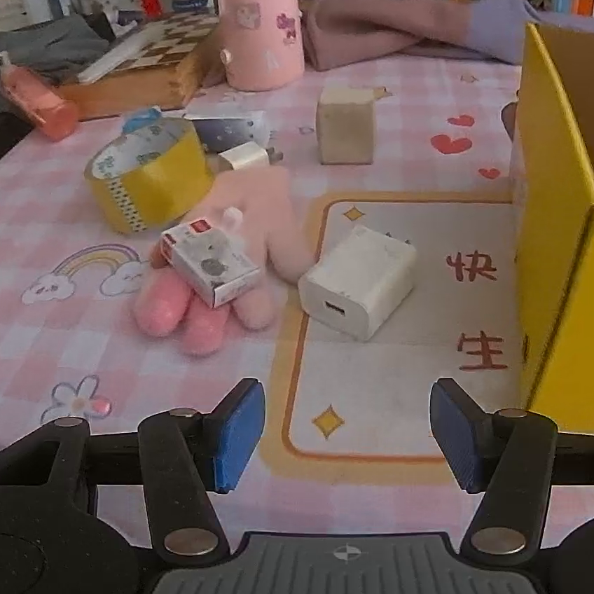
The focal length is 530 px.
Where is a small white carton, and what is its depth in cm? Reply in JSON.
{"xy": [214, 264], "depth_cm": 27.0}
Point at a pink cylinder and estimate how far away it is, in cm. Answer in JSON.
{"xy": [258, 9], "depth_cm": 46.1}
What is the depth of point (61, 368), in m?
0.252
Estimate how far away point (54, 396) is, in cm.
23.8
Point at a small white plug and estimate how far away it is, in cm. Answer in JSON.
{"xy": [246, 160], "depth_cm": 35.7}
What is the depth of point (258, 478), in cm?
20.4
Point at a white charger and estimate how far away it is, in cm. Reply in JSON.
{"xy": [356, 281], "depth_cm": 25.5}
